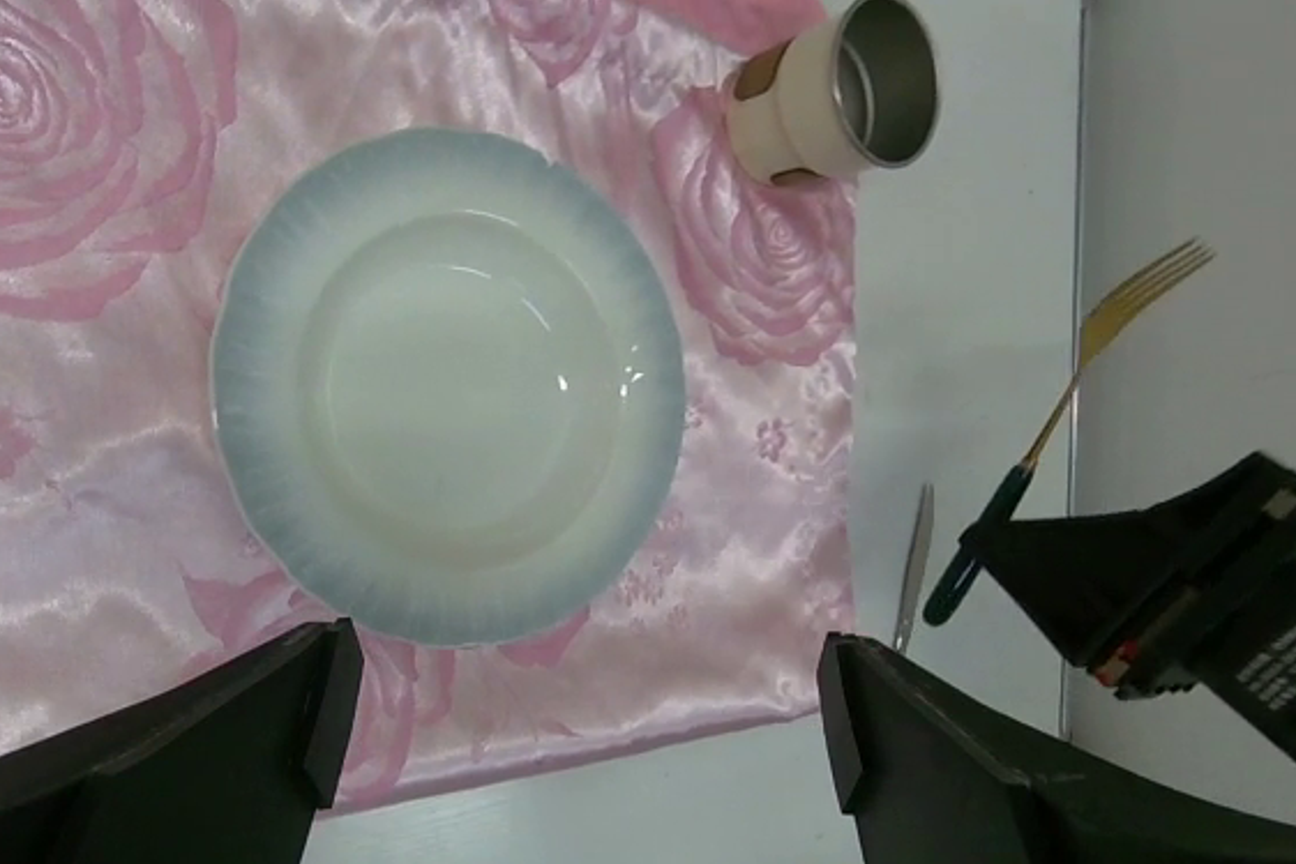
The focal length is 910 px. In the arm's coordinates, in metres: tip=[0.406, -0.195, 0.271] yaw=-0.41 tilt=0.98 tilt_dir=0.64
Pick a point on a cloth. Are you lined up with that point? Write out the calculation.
Cloth: at (91, 141)
Spot straight below the gripper: (229, 547)
Error right in the image ≈ -0.044 m
Error up in the image ≈ 0.143 m
Image right, in the arm's axes = (cos(yaw), sin(yaw)) = (cos(-0.41), sin(-0.41)) = (0.917, -0.399)
Image up, in the arm's axes = (-sin(yaw), cos(yaw)) = (0.399, 0.917)
Move = error right × image right + error up × image up = -0.044 × (0.917, -0.399) + 0.143 × (0.399, 0.917) = (0.017, 0.149) m
Goal = tip + move = (0.406, -0.195) + (0.017, 0.149) = (0.423, -0.046) m
Distance to move = √(0.017² + 0.149²) = 0.150 m
Lined up (within 0.02 m)? 0.150 ≥ 0.02, so no
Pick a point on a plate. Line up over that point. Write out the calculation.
Plate: at (448, 390)
Spot straight below the gripper: (229, 547)
Error right in the image ≈ 0.091 m
Error up in the image ≈ 0.066 m
Image right, in the arm's axes = (cos(yaw), sin(yaw)) = (cos(-0.41), sin(-0.41)) = (0.917, -0.399)
Image up, in the arm's axes = (-sin(yaw), cos(yaw)) = (0.399, 0.917)
Move = error right × image right + error up × image up = 0.091 × (0.917, -0.399) + 0.066 × (0.399, 0.917) = (0.110, 0.024) m
Goal = tip + move = (0.406, -0.195) + (0.110, 0.024) = (0.516, -0.171) m
Distance to move = √(0.110² + 0.024²) = 0.113 m
Lined up before moving (within 0.02 m)? 0.113 ≥ 0.02, so no
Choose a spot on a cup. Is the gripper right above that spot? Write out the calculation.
Cup: at (838, 100)
Spot straight below the gripper: (229, 547)
Error right in the image ≈ 0.244 m
Error up in the image ≈ 0.199 m
Image right, in the arm's axes = (cos(yaw), sin(yaw)) = (cos(-0.41), sin(-0.41)) = (0.917, -0.399)
Image up, in the arm's axes = (-sin(yaw), cos(yaw)) = (0.399, 0.917)
Move = error right × image right + error up × image up = 0.244 × (0.917, -0.399) + 0.199 × (0.399, 0.917) = (0.303, 0.085) m
Goal = tip + move = (0.406, -0.195) + (0.303, 0.085) = (0.709, -0.110) m
Distance to move = √(0.303² + 0.085²) = 0.315 m
Lined up (within 0.02 m)? 0.315 ≥ 0.02, so no
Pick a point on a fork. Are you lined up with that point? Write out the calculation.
Fork: at (1006, 494)
Spot straight below the gripper: (229, 547)
Error right in the image ≈ 0.299 m
Error up in the image ≈ 0.021 m
Image right, in the arm's axes = (cos(yaw), sin(yaw)) = (cos(-0.41), sin(-0.41)) = (0.917, -0.399)
Image up, in the arm's axes = (-sin(yaw), cos(yaw)) = (0.399, 0.917)
Move = error right × image right + error up × image up = 0.299 × (0.917, -0.399) + 0.021 × (0.399, 0.917) = (0.283, -0.100) m
Goal = tip + move = (0.406, -0.195) + (0.283, -0.100) = (0.689, -0.295) m
Distance to move = √(0.283² + (-0.100)²) = 0.300 m
Lined up (within 0.02 m)? 0.300 ≥ 0.02, so no
